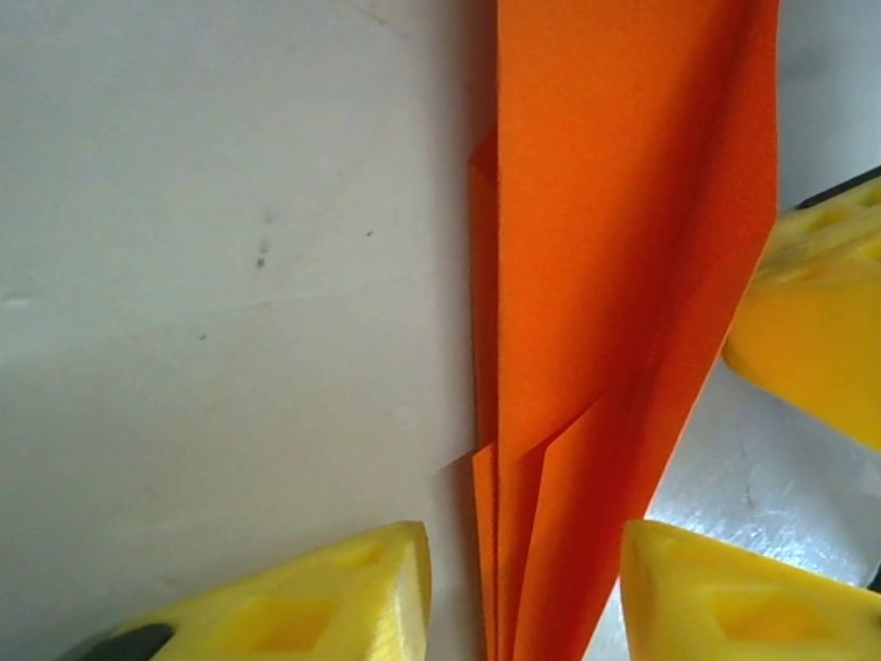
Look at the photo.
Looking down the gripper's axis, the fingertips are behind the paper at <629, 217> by 45 mm.
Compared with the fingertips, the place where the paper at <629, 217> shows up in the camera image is higher.
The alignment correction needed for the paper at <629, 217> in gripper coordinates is 19 mm right and 37 mm up.
